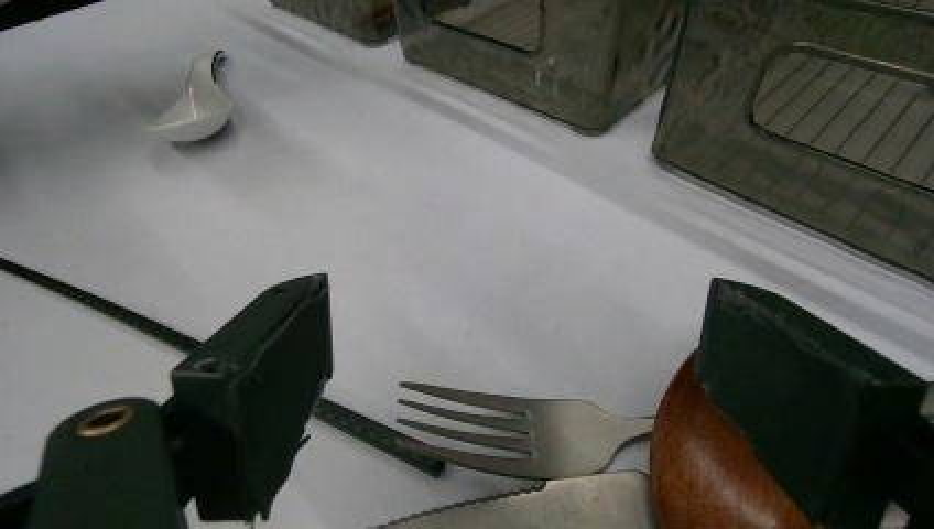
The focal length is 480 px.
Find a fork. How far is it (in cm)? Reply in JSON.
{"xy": [562, 441], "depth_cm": 13.5}
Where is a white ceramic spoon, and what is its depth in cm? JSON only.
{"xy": [197, 115], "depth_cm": 26.0}
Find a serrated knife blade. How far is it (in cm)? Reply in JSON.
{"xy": [602, 501], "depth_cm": 12.3}
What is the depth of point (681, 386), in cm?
12.3
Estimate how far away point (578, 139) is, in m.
0.230
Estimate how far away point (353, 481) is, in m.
0.135
